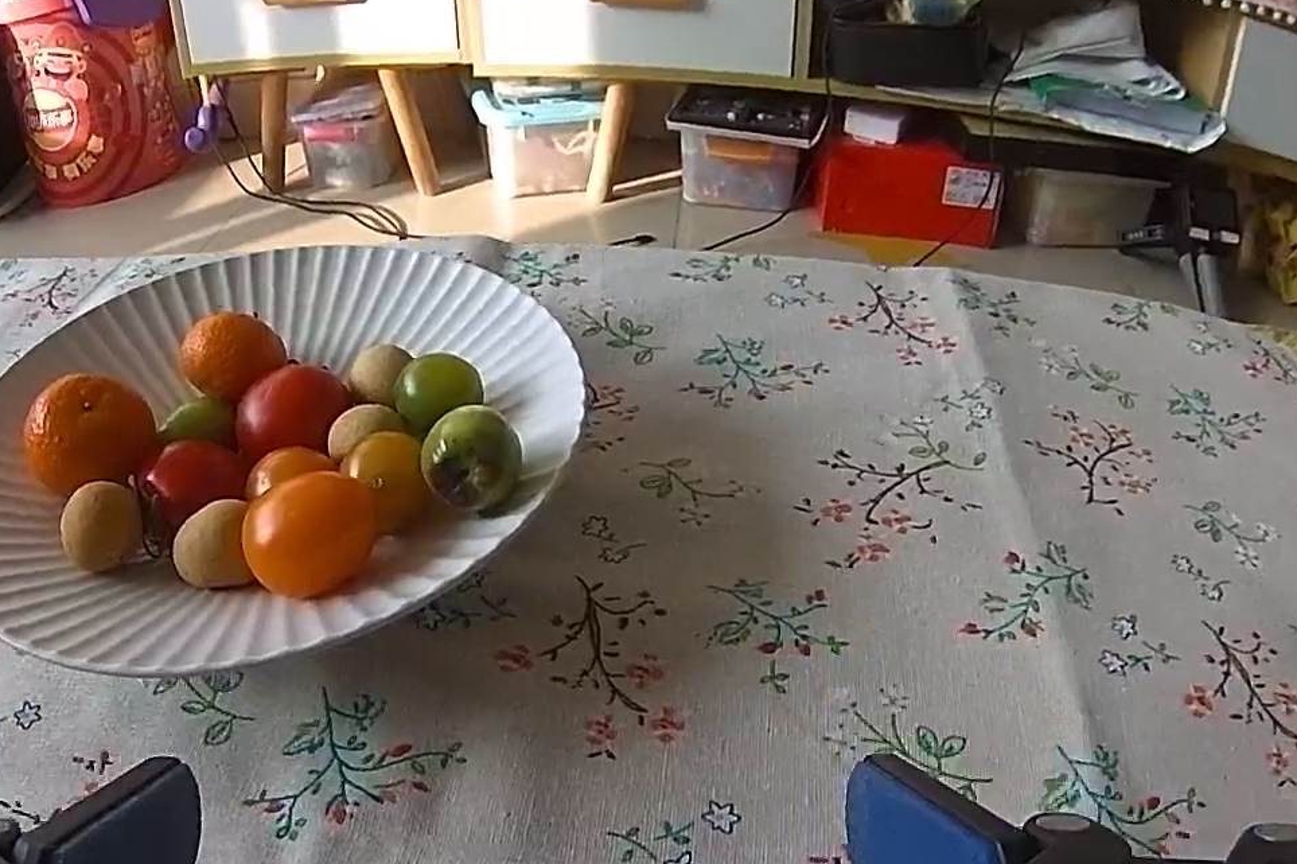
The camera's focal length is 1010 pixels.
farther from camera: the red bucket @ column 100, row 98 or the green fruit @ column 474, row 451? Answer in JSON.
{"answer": "red bucket"}
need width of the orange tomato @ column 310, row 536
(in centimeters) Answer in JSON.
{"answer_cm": 3.7}
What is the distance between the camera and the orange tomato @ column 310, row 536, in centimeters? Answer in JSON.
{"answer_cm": 25.1}
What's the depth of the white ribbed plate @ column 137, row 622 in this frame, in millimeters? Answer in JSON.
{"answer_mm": 252}
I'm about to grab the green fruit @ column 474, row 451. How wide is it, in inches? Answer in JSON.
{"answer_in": 1.1}
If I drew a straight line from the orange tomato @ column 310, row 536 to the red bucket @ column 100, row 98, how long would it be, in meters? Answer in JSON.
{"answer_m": 1.274}
